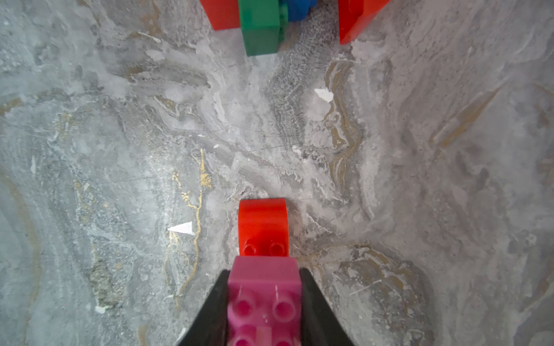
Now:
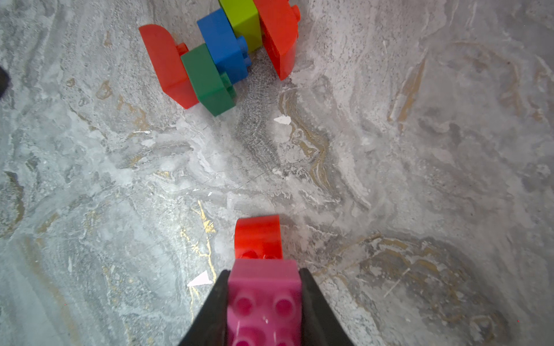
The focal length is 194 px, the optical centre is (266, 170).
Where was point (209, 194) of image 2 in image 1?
[215, 146]
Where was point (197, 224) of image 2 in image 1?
[194, 173]
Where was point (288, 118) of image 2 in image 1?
[330, 95]
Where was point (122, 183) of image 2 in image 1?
[112, 94]
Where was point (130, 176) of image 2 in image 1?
[124, 88]
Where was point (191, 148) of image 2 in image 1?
[208, 84]
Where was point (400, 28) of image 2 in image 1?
[495, 40]
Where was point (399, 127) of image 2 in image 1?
[436, 152]
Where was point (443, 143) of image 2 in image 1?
[466, 184]
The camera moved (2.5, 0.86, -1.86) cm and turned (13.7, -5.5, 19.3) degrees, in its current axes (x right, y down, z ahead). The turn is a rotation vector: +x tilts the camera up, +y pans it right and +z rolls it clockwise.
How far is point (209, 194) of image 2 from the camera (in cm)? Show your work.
In image 1: (215, 146)
Lens distortion: small
With the camera's turn undone = (215, 146) rotated by (-13.7, 5.5, -19.3) degrees = (237, 207)
Shift in x = 237 - 209 = 28 px
Pixels from centre = 237 - 266 = -29 px
Depth = (focal length × move right - pixels from centre × move ahead) / shift = (194 × 2.5 - (-29) × (-1.86)) / 28 = (485 - 53.94) / 28 = 431.06 / 28 = 15.4 cm
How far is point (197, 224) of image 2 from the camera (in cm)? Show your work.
In image 1: (194, 173)
Lens distortion: small
With the camera's turn undone = (194, 173) rotated by (-13.7, 5.5, -19.3) degrees = (224, 240)
Shift in x = 224 - 197 = 27 px
Pixels from centre = 224 - 266 = -42 px
Depth = (focal length × move right - pixels from centre × move ahead) / shift = (194 × 2.5 - (-42) × (-1.86)) / 27 = (485 - 78.12) / 27 = 406.88 / 27 = 15.1 cm
